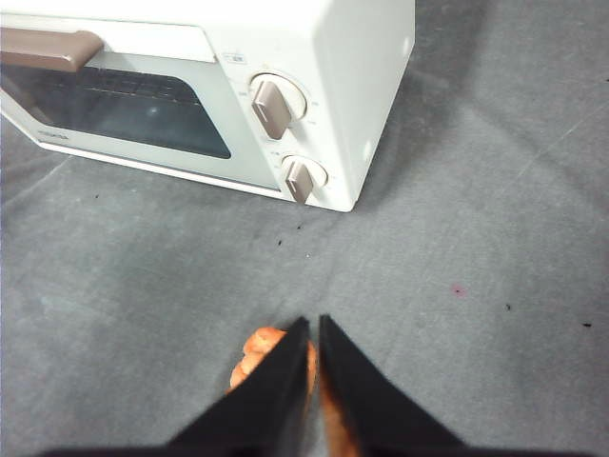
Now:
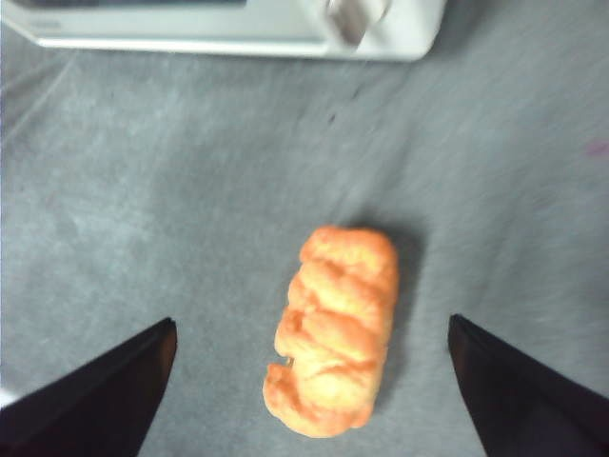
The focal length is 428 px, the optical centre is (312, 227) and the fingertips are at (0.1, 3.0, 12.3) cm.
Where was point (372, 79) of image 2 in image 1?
[312, 218]
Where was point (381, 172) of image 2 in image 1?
[311, 288]
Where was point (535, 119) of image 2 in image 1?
[418, 264]
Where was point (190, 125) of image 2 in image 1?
[163, 231]
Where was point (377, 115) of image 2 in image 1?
[313, 245]
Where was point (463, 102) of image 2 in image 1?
[373, 245]
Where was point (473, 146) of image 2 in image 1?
[377, 277]
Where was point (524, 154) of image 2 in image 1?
[410, 288]
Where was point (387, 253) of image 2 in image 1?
[310, 352]
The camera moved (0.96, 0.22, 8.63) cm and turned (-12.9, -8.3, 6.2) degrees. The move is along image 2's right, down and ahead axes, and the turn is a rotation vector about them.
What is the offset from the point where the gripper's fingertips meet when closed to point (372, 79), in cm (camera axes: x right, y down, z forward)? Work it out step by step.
Match in image 1: (312, 218)
Lens distortion: small
With the camera's turn undone = (312, 218) rotated by (12.9, 8.3, -6.2) degrees = (369, 115)
Shift in y = 115 − 79 = 36 px
Pixels from centre = 115 − 227 = -112 px
Depth = (focal length × move down − pixels from centre × move ahead) / shift = (428 × 0.22 − (-112) × 8.63) / 36 = (94.16 − (-966.56)) / 36 = 1060.72 / 36 = 29.5 cm
Right of the camera = (x − centre x) × depth / focal length = (372 − 312) × 29.5 / 428 = 4.1 cm
Down from the camera = (y − centre y) × depth / focal length = (79 − 227) × 29.5 / 428 = -10.2 cm
From the fingertips = (right, down, depth) − fingertips = (4.1, -10.2, 29.5) − (0.1, 3.0, 12.3) = (4.0, -13.2, 17.2) cm
If I closed now, would that point be between the fingertips? no
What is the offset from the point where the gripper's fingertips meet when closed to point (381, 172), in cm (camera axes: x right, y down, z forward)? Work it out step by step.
Match in image 1: (311, 288)
Lens distortion: small
With the camera's turn undone = (311, 288) rotated by (12.9, 8.3, -6.2) degrees = (375, 188)
Shift in y = 188 − 172 = 16 px
Pixels from centre = 188 − 227 = -39 px
Depth = (focal length × move down − pixels from centre × move ahead) / shift = (428 × 0.22 − (-39) × 8.63) / 16 = (94.16 − (-336.57)) / 16 = 430.73 / 16 = 26.9 cm
Right of the camera = (x − centre x) × depth / focal length = (381 − 312) × 26.9 / 428 = 4.3 cm
Down from the camera = (y − centre y) × depth / focal length = (172 − 227) × 26.9 / 428 = -3.5 cm
From the fingertips = (right, down, depth) − fingertips = (4.3, -3.5, 26.9) − (0.1, 3.0, 12.3) = (4.2, -6.5, 14.6) cm
If I closed now, would that point be between the fingertips? no
